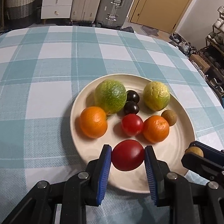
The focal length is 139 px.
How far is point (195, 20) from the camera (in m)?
1.821
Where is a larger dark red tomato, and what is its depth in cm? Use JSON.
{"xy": [127, 154], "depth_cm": 11.7}
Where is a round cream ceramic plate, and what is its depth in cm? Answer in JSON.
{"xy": [179, 152], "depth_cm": 23.0}
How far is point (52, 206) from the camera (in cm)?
5.7
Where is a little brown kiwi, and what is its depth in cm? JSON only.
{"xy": [169, 117], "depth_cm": 24.0}
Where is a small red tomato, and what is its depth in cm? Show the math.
Location: (132, 125)
Edges: (125, 115), (138, 134)
Size in the image = √((138 - 125)² + (134 - 115)²) = 23 px
True size ≈ 3.3 cm
Distance = focal length × true size / size in the image = 139 × 3.3 / 23 = 19.9 cm
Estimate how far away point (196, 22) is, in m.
1.825
